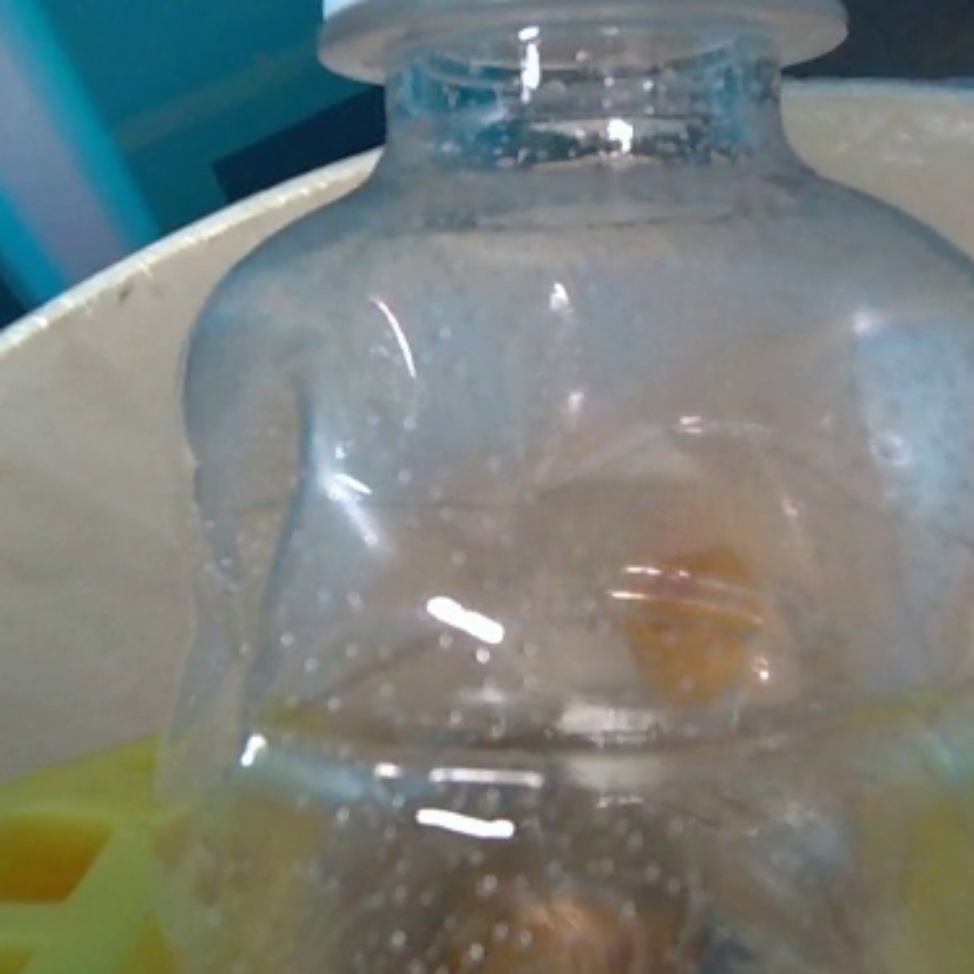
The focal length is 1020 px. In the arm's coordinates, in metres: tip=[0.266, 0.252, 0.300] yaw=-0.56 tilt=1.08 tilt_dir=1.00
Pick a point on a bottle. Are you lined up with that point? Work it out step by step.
Bottle: pixel (641, 675)
Spot straight below the gripper: (589, 766)
Gap right in the picture ~ 0.003 m
Gap up in the picture ~ -0.005 m, ignoring height (the point only appears above the landing spot because of the viewpoint)
Picture right, in the arm's axes = (cos(yaw), sin(yaw)) = (cos(-0.56), sin(-0.56)) = (0.847, -0.531)
Picture up, in the arm's axes = (-sin(yaw), cos(yaw)) = (0.531, 0.847)
Move = gap right * picture right + gap up * picture up = 0.003 * (0.847, -0.531) + (-0.005) * (0.531, 0.847) = (0.000, -0.006) m
New position = tip + move = (0.266, 0.252) + (0.000, -0.006) = (0.266, 0.246) m
Length of the move = sqrt(0.000**2 + (-0.006)**2) = 0.006 m
Lined up (within 0.02 m)? 0.006 < 0.02, so yes
